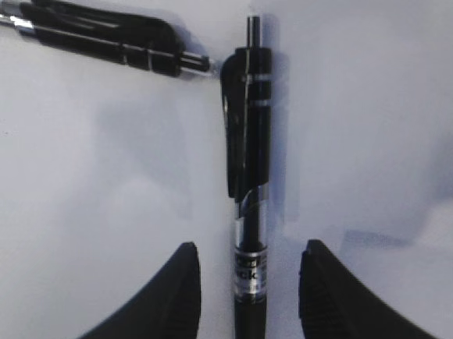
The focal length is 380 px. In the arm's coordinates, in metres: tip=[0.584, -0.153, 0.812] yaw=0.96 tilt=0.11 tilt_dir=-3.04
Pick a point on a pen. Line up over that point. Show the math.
Pen: at (245, 73)
Spot straight below the gripper: (249, 235)
Offset right in the picture: about -0.001 m
Offset up in the picture: about 0.054 m
Picture right, in the arm's axes = (cos(yaw), sin(yaw)) = (cos(0.96), sin(0.96)) = (0.574, 0.819)
Picture up, in the arm's axes = (-sin(yaw), cos(yaw)) = (-0.819, 0.574)
Move = offset right * picture right + offset up * picture up = -0.001 * (0.574, 0.819) + 0.054 * (-0.819, 0.574) = (-0.045, 0.030) m
Goal = tip + move = (0.584, -0.153) + (-0.045, 0.030) = (0.539, -0.123) m
Length of the move = sqrt((-0.045)^2 + 0.030^2) = 0.054 m
Already lined up (within 0.02 m)? 0.054 >= 0.02, so no
